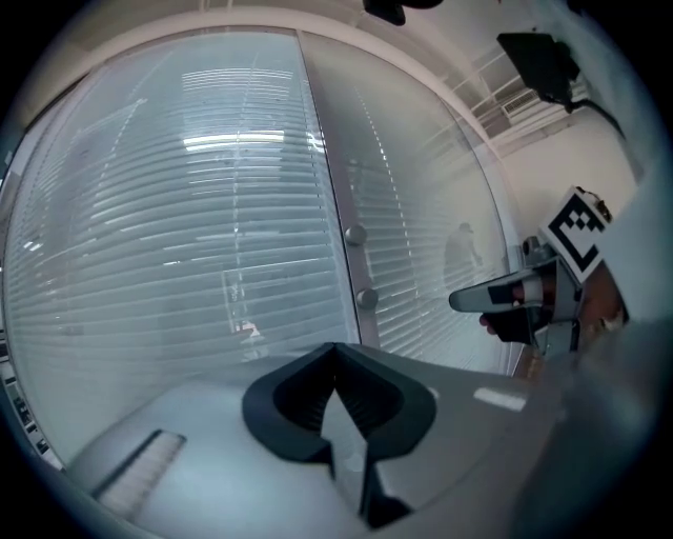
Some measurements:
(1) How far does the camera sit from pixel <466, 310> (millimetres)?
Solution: 134 millimetres
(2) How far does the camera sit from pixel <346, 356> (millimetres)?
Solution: 91 millimetres
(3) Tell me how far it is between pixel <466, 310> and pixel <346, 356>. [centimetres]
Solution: 13.6 centimetres
